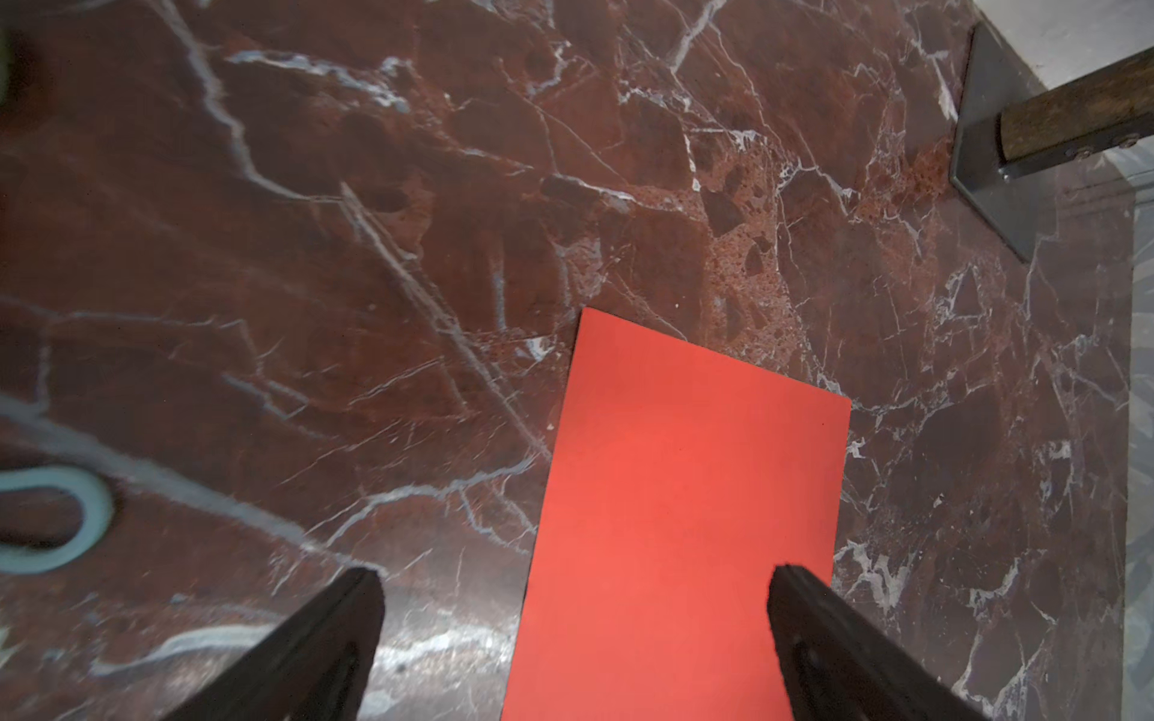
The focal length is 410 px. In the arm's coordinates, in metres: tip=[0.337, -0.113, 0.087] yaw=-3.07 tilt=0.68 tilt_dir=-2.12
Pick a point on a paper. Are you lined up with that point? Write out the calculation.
Paper: at (680, 498)
Spot straight below the gripper: (494, 502)
Gap right in the image ≈ 0.095 m
Gap up in the image ≈ -0.009 m
Image right, in the arm's axes = (cos(yaw), sin(yaw)) = (cos(-3.07), sin(-3.07)) = (-0.997, -0.072)
Image up, in the arm's axes = (-sin(yaw), cos(yaw)) = (0.072, -0.997)
Move = gap right · image right + gap up · image up = 0.095 · (-0.997, -0.072) + (-0.009) · (0.072, -0.997) = (-0.095, 0.002) m
Target = tip + move = (0.337, -0.113) + (-0.095, 0.002) = (0.242, -0.111) m
Length of the move = √((-0.095)² + 0.002²) = 0.095 m
Lined up (within 0.02 m)? 0.095 ≥ 0.02, so no
